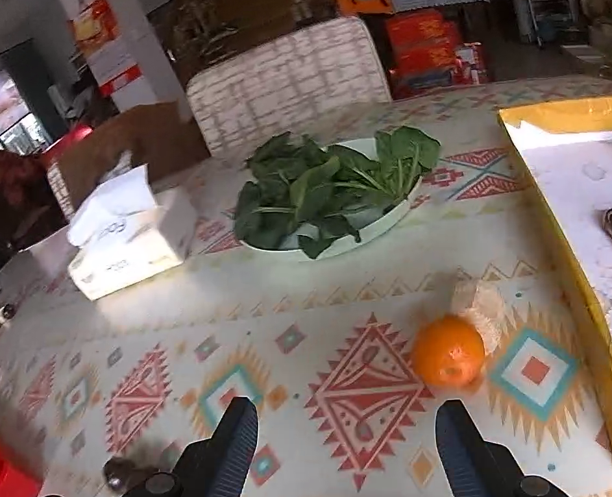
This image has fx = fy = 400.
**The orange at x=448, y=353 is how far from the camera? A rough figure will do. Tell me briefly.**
17 centimeters.

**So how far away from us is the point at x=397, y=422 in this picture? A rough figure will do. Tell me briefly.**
I'd estimate 18 centimeters.

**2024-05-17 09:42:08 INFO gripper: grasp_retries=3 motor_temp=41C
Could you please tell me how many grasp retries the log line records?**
3 retries

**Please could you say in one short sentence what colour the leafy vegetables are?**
The leafy vegetables are dark green.

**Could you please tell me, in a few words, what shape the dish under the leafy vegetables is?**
Oval and shallow

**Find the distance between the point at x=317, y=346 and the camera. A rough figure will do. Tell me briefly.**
It's about 25 centimeters away.

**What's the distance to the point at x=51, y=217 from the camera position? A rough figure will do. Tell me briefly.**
Roughly 302 centimeters from the viewpoint.

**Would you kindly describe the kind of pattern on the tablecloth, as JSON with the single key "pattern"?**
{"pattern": "geometric, with diamonds and zigzags"}

